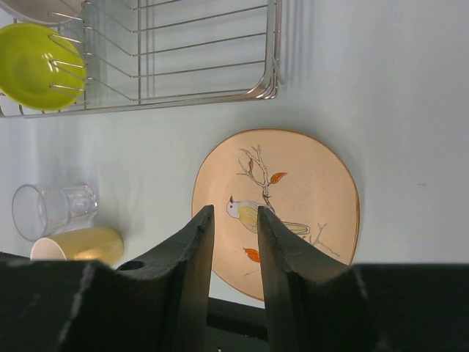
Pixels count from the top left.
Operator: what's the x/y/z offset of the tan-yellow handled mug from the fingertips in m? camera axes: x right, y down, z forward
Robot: (-0.196, 0.078, 0.262)
